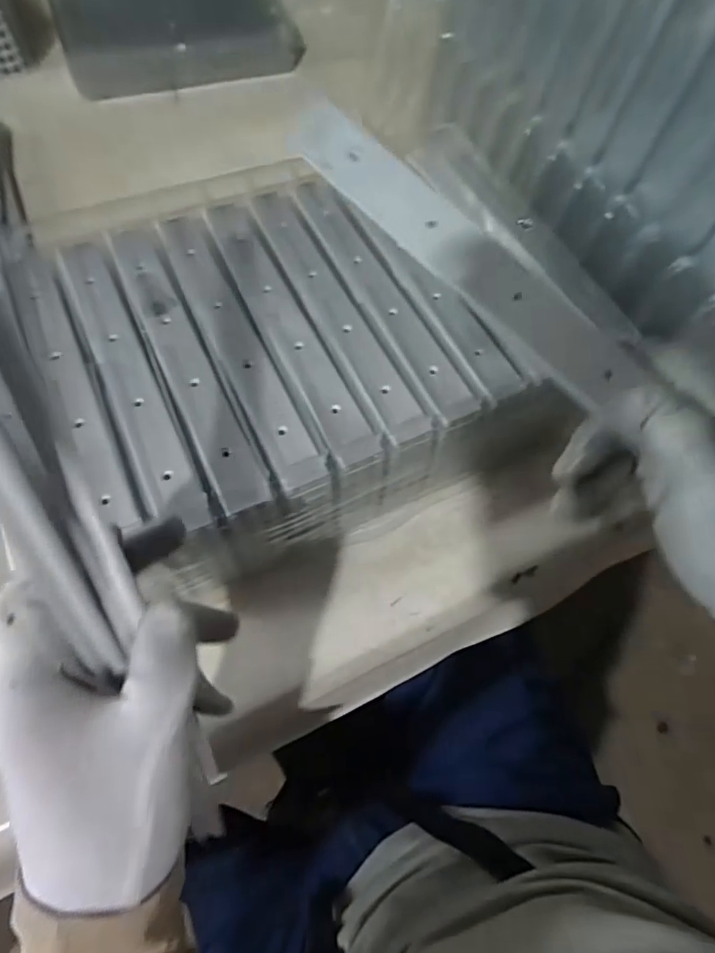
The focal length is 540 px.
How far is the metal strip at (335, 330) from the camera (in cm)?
41.5
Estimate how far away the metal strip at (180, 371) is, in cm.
38.5
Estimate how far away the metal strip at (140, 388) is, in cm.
37.5
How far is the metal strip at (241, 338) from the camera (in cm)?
39.4
